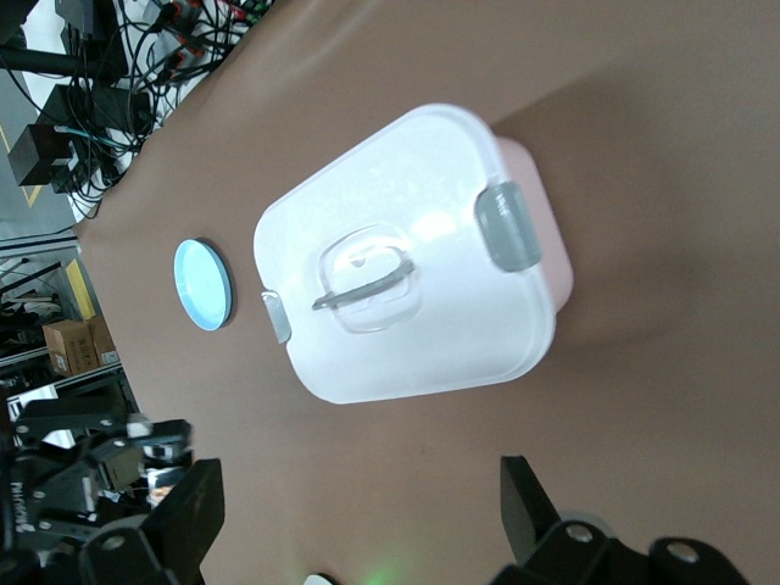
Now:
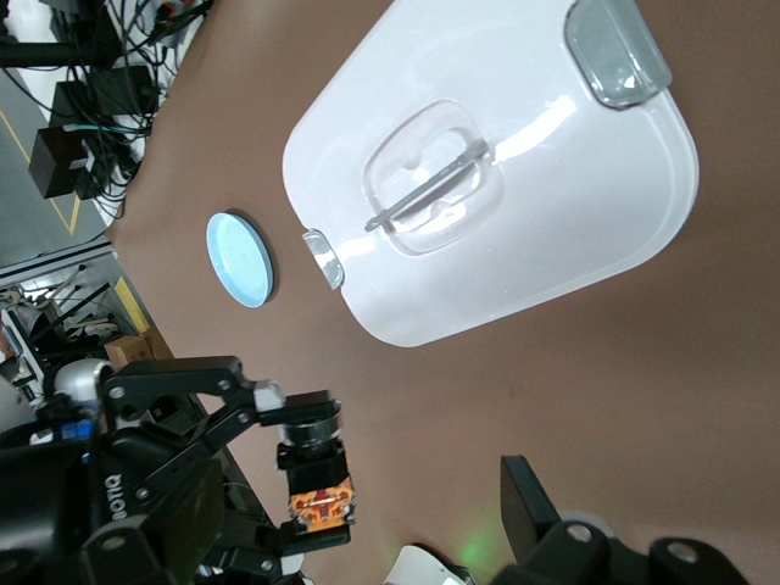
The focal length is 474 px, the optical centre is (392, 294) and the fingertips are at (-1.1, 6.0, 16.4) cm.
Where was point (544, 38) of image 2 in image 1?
[461, 207]
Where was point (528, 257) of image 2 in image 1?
[434, 356]
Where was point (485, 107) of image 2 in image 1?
[416, 239]
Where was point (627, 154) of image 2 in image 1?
[506, 302]
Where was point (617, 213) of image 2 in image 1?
[496, 341]
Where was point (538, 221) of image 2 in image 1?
[443, 331]
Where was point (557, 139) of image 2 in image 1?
[461, 278]
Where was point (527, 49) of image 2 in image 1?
[448, 210]
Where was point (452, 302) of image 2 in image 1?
[374, 376]
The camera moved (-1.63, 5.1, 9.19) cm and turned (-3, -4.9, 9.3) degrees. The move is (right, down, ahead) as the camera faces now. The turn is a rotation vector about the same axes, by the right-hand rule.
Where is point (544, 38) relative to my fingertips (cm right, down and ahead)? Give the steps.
In image 1: (461, 207)
Lens distortion: small
Corrected for the turn = (461, 207) rotated by (3, 4.9, -9.3) degrees = (486, 166)
Parallax in y = 166 − 38 = 128 px
Pixels from centre = 166 − 294 = -128 px
Depth = (focal length × move down − pixels from centre × move ahead) ÷ parallax = (474 × 5.1 − (-128) × 9.19) ÷ 128 = (2417.4 − (-1176.32)) ÷ 128 = 3593.72 ÷ 128 = 28.1 cm
Right of the camera ≈ 9.1 cm
Down from the camera ≈ -15.4 cm
Offset = (right, down, depth) − fingertips = (9.1, -15.4, 28.1) − (-1.1, 6.0, 16.4) = (10.2, -21.4, 11.7) cm
Between the fingers? no
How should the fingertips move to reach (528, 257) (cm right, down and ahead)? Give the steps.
In image 1: (434, 356)
Lens distortion: small
Corrected for the turn = (434, 356) rotated by (3, 4.9, -9.3) degrees = (482, 321)
Parallax in y = 321 − 257 = 64 px
Pixels from centre = 321 − 294 = 27 px
Depth = (focal length × move down − pixels from centre × move ahead) ÷ parallax = (474 × 5.1 − 27 × 9.19) ÷ 64 = (2417.4 − 248.13) ÷ 64 = 2169.27 ÷ 64 = 33.9 cm
Right of the camera = (x − centre x) × depth ÷ focal length = (528 − 392) × 33.9 ÷ 474 = 9.7 cm
Down from the camera = (y − centre y) × depth ÷ focal length = (257 − 294) × 33.9 ÷ 474 = -2.6 cm
Offset = (right, down, depth) − fingertips = (9.7, -2.6, 33.9) − (-1.1, 6.0, 16.4) = (10.8, -8.6, 17.5) cm
Between the fingers? no
